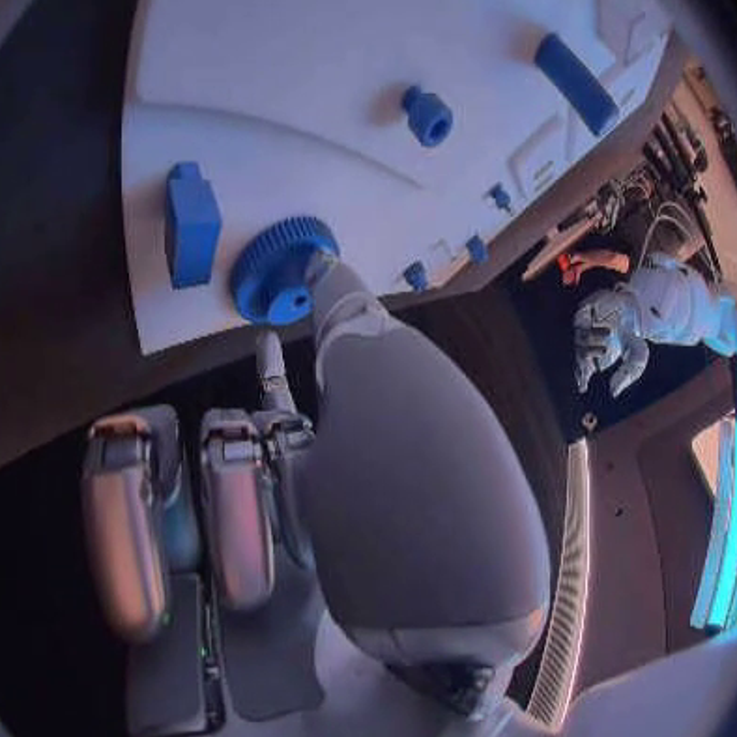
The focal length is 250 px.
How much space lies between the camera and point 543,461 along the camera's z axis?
1463mm

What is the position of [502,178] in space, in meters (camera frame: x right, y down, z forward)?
(0.116, -0.129, 0.179)

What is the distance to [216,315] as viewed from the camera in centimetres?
12.8

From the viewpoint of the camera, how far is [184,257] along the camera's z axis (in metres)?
0.054

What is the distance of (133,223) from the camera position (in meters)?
0.055

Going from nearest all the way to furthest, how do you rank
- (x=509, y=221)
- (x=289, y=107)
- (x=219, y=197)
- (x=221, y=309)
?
1. (x=289, y=107)
2. (x=219, y=197)
3. (x=221, y=309)
4. (x=509, y=221)

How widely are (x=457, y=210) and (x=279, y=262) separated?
0.158 metres

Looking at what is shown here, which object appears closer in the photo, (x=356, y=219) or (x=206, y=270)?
(x=206, y=270)

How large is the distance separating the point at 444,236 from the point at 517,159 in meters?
0.089

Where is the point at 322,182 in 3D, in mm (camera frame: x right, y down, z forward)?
(-18, -65, 97)

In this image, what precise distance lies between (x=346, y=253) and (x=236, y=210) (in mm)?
86

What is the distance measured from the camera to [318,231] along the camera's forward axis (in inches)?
4.45

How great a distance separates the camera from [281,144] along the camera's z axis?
70mm

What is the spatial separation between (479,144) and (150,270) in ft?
0.575

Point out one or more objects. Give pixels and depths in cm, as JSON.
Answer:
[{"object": "blue gear", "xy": [285, 268], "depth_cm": 11.0}]

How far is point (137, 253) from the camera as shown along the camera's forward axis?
6.3 cm

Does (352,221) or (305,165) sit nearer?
(305,165)

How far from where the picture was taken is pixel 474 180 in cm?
16.1
